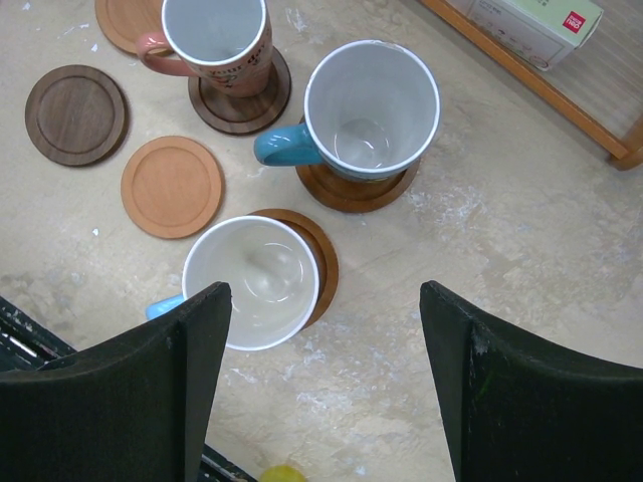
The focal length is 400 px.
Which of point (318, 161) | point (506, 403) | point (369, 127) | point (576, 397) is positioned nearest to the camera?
point (576, 397)

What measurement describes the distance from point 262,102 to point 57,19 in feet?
0.661

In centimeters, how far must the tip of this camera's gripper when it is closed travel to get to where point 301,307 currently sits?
12.6

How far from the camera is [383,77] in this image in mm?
267

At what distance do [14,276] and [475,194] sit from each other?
1.375 ft

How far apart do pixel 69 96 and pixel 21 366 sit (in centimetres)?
24.2

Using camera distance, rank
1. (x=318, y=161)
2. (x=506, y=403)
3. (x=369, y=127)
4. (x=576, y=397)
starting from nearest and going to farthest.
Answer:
(x=576, y=397), (x=506, y=403), (x=318, y=161), (x=369, y=127)

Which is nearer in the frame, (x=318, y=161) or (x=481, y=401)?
(x=481, y=401)

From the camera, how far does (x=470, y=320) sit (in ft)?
0.328

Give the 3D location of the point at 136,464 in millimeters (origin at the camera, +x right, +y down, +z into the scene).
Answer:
(-39, 44, 78)

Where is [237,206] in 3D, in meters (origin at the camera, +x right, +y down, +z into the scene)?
(-0.080, -0.035, 0.350)

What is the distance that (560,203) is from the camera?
349mm

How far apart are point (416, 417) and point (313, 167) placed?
238mm

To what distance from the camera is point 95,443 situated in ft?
0.213

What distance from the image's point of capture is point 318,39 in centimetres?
35.0

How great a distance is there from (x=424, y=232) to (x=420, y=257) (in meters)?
0.022

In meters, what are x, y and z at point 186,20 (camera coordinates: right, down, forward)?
(-0.099, -0.158, 0.273)

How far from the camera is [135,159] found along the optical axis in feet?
1.127

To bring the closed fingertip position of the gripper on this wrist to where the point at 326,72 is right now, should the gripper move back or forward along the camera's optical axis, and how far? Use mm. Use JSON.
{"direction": "forward", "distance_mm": 95}

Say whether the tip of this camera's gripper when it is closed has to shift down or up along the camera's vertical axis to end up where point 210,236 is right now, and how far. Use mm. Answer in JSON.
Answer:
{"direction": "up", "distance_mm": 22}

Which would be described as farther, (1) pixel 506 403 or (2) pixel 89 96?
(2) pixel 89 96

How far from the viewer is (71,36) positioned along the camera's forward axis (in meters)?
0.350

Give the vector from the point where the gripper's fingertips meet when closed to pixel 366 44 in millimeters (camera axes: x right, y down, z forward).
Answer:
(24, -137, 86)

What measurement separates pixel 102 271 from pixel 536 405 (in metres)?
0.369

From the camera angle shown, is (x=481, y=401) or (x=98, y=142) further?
(x=98, y=142)

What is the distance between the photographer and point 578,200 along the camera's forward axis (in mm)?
349

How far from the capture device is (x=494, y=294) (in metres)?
0.349
